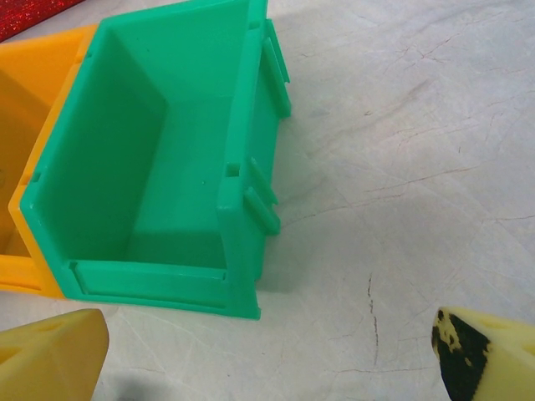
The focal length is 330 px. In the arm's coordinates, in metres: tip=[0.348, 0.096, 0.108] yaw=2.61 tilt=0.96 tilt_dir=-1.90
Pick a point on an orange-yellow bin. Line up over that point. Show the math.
Orange-yellow bin: at (39, 67)
Going straight down, the gripper lands at: (317, 345)
Offset right in the picture ~ -0.191 m
Offset up in the picture ~ 0.201 m
Picture right, in the arm's axes = (cos(yaw), sin(yaw)) = (cos(2.61), sin(2.61)) = (-0.862, 0.507)
Picture up, in the arm's axes = (-sin(yaw), cos(yaw)) = (-0.507, -0.862)
Move = offset right * picture right + offset up * picture up = -0.191 * (-0.862, 0.507) + 0.201 * (-0.507, -0.862) = (0.063, -0.270) m
New position = tip + move = (0.348, 0.096) + (0.063, -0.270) = (0.411, -0.174) m
Length of the move = sqrt(0.063**2 + (-0.270)**2) = 0.277 m
Lined up before moving (within 0.02 m)? 0.277 >= 0.02, so no
